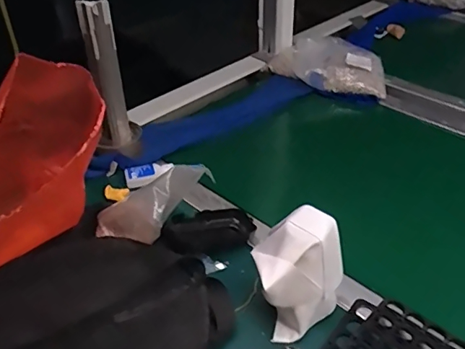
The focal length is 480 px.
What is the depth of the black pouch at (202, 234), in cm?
63.7
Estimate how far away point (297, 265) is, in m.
0.481
